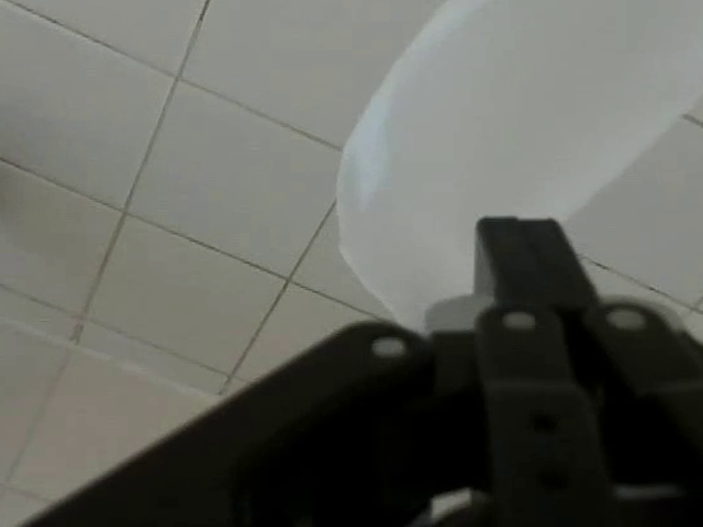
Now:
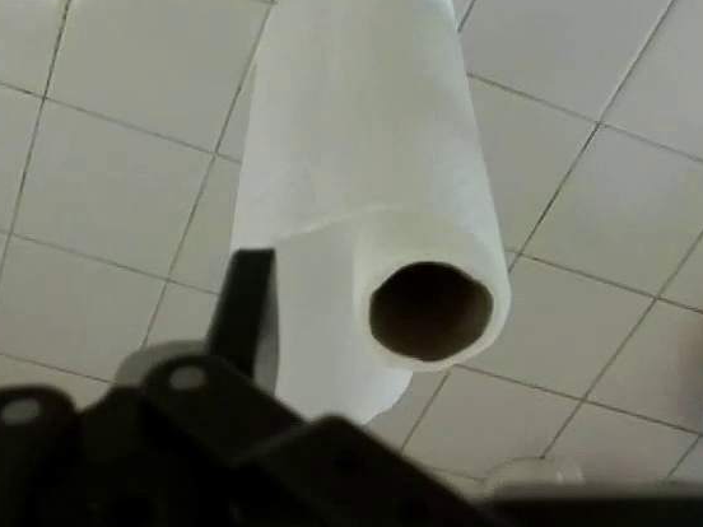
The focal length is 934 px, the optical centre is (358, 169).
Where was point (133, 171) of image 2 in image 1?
[344, 15]
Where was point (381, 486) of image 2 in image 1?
on the gripper
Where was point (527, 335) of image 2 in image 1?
out of view
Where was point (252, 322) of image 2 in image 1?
on the gripper
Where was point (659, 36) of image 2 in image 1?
out of view
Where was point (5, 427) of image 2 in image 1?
on the gripper
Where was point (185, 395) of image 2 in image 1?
on the gripper
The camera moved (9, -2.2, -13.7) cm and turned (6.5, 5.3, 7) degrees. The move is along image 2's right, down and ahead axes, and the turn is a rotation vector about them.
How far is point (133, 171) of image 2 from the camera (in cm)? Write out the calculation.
Same point in image 1: (344, 15)
Lens distortion: small
Without the rotation = (344, 15) rotated by (-6.5, -5.3, -7) degrees = (246, 130)
Disparity in x = 246 - 133 = 113 px
Pixels from centre = 246 - 358 = -112 px
Depth = (focal length * move right - pixels from centre * move ahead) / disparity = (934 * 9 - (-112) * (-13.7)) / 113 = (8406 - 1534.4) / 113 = 6871.6 / 113 = 60.8 cm
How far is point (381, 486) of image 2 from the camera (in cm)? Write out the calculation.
Same point in image 1: it moves with the camera, so can't triangulate
Estimated depth ~ 8.9 cm
